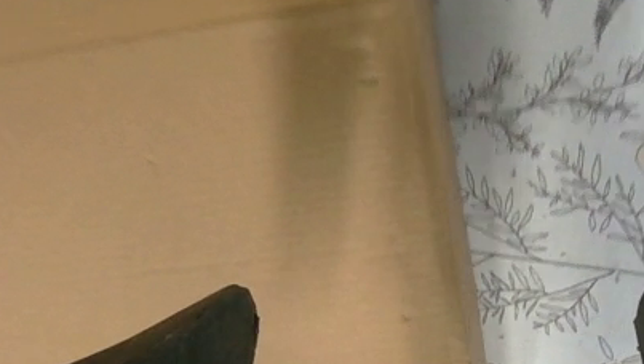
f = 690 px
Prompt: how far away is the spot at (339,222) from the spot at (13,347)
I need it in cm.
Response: About 14.1 centimetres apart.

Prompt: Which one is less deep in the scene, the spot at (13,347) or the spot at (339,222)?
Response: The spot at (339,222) is closest.

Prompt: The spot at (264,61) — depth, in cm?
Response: Its depth is about 23.1 centimetres.

